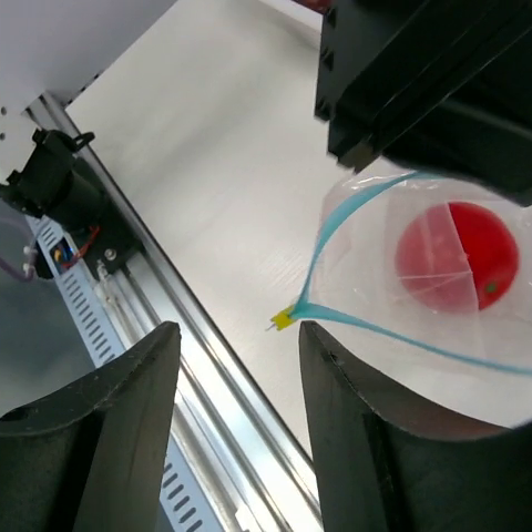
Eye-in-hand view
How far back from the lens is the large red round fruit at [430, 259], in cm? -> 35.1 cm
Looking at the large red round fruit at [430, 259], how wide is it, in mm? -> 86 mm
